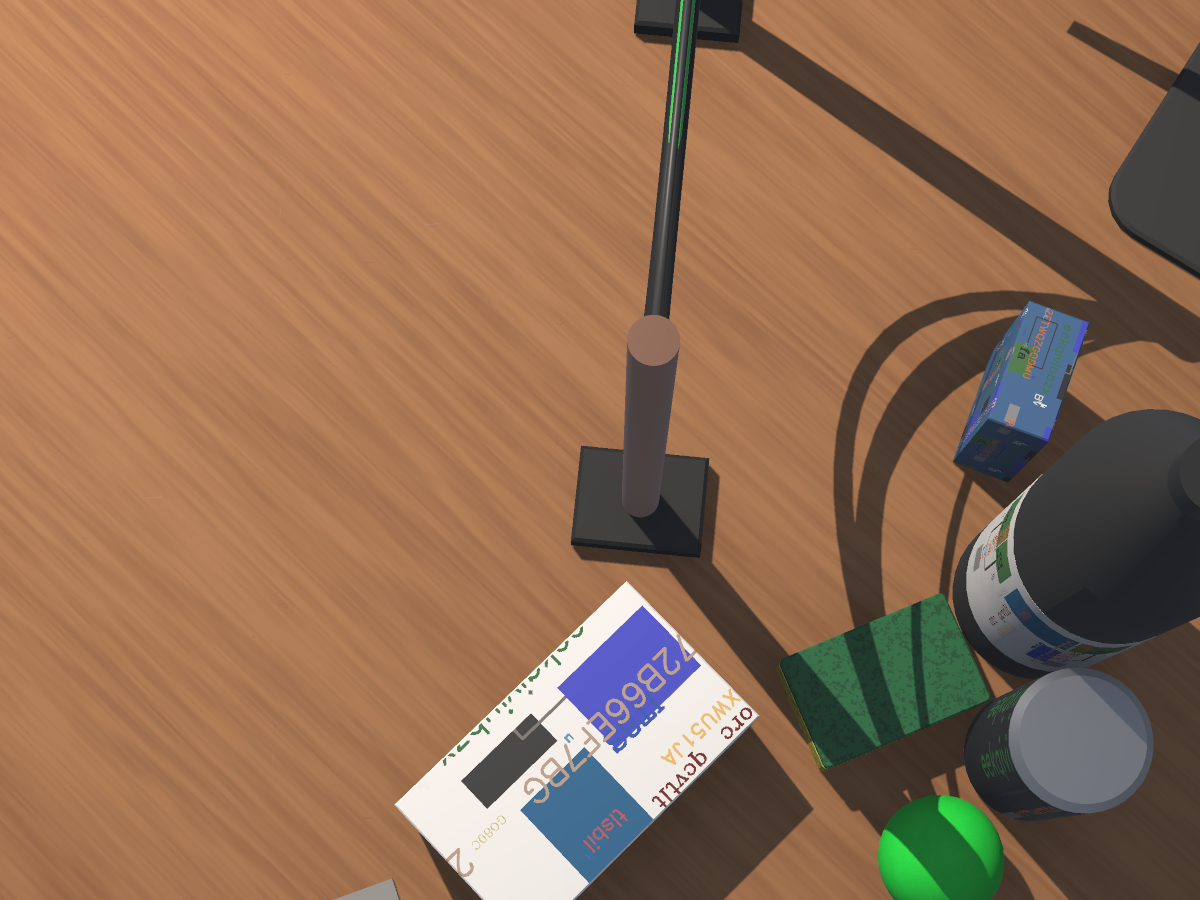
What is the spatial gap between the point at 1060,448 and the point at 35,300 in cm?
56.1

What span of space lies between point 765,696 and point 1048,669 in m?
0.145

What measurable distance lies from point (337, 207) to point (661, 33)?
0.206m

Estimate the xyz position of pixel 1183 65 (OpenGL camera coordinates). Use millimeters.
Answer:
(327, 215, -1073)

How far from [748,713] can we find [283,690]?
24.6 cm

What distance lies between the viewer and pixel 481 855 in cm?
91.8

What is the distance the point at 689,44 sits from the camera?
0.831 meters

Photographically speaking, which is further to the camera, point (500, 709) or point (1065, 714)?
point (500, 709)

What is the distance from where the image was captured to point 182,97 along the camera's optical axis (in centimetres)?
107.1

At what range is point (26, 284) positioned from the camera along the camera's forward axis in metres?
1.048

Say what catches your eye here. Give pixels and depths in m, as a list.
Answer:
- sponge [882,682]: 0.968 m
- can [1059,746]: 0.870 m

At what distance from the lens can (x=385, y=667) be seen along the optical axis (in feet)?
3.284

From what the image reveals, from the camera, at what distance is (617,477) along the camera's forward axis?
3.305 ft

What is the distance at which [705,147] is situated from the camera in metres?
1.063

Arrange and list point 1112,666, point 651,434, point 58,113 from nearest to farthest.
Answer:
point 651,434
point 1112,666
point 58,113

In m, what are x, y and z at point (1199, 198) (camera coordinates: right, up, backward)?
(0.327, 0.137, -1.045)

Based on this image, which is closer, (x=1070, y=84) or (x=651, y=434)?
(x=651, y=434)

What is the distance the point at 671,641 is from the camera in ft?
3.085
